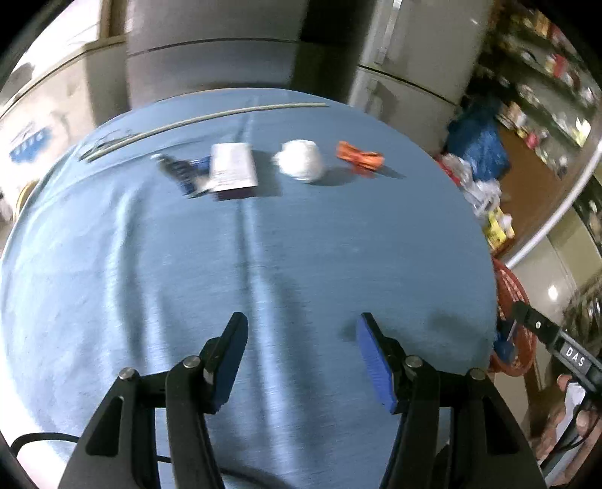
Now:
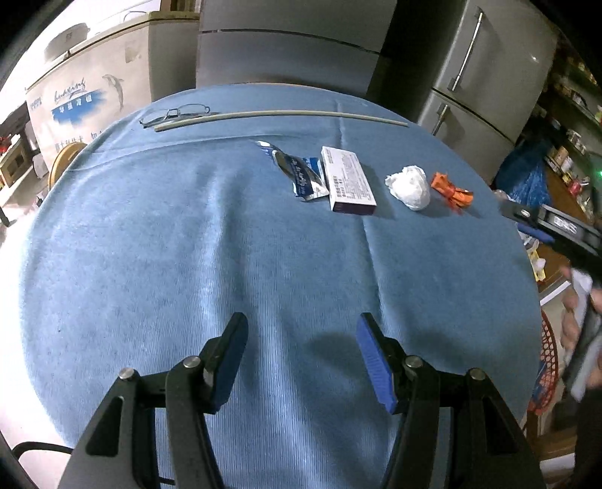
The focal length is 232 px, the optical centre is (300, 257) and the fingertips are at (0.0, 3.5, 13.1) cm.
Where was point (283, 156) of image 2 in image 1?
[168, 163]
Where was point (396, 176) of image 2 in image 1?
[280, 153]
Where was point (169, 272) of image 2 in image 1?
[89, 277]
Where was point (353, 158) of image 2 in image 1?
[244, 147]
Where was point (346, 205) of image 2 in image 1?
[226, 192]
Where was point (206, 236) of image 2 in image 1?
[112, 244]
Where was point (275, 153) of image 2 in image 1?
[163, 161]
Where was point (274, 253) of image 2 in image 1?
[160, 247]
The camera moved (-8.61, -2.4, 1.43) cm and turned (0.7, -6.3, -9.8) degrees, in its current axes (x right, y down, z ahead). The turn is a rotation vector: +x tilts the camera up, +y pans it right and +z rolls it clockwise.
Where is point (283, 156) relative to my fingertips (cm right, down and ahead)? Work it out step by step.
Same point in image 1: (168, 163)
Lens distortion: too large to triangulate
Depth ≈ 21.0 cm
Right of the camera ≈ -1.7 cm
Down from the camera ≈ -9.8 cm
Offset = (right, down, depth) - fingertips = (-1.7, -9.8, 21.0) - (0.0, 3.5, 13.1) = (-1.7, -13.3, 7.9) cm
Between the fingers? no
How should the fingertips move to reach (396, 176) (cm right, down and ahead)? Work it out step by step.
Same point in image 1: (280, 153)
Lens distortion: too large to triangulate
Depth ≈ 24.8 cm
Right of the camera ≈ 11.5 cm
Down from the camera ≈ -9.8 cm
Offset = (right, down, depth) - fingertips = (11.5, -9.8, 24.8) - (0.0, 3.5, 13.1) = (11.5, -13.3, 11.7) cm
Between the fingers? no
